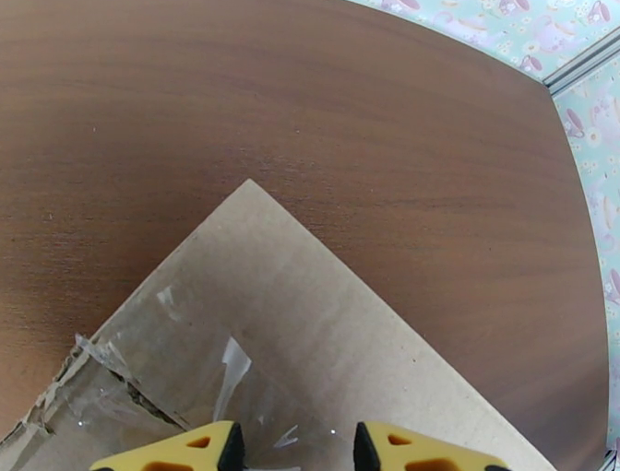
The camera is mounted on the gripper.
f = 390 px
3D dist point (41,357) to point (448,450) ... 9.9 inches
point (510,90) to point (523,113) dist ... 1.6 inches
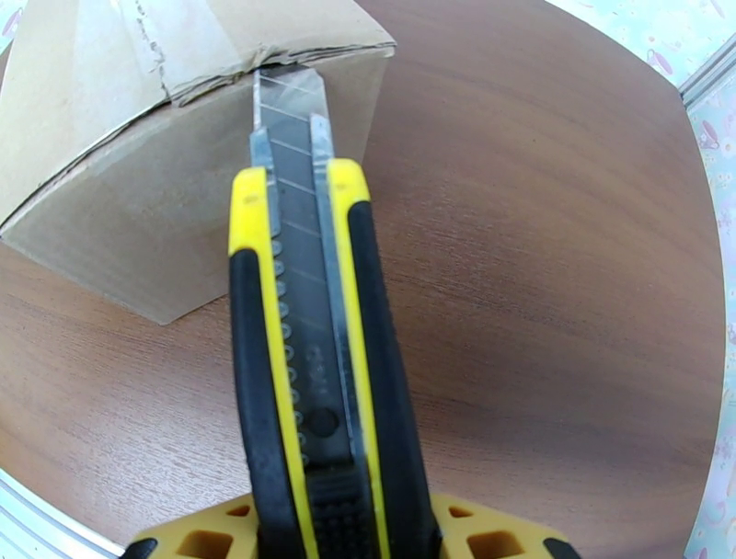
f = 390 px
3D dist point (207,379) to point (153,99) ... 7.0 inches
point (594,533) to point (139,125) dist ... 14.6 inches
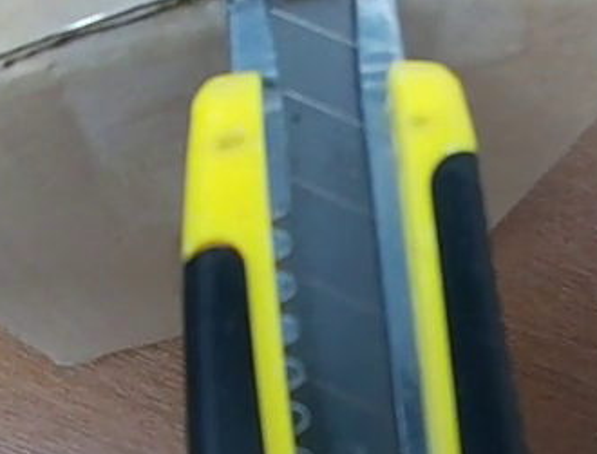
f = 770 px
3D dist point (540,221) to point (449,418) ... 7.9 inches
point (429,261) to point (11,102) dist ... 2.1 inches
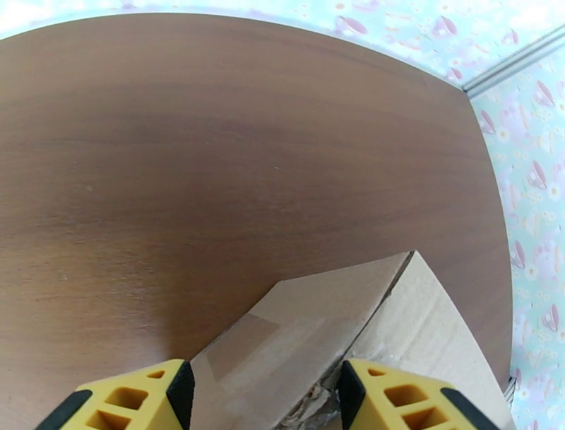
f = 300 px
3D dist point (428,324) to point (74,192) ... 10.1 inches
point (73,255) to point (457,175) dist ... 20.6 inches
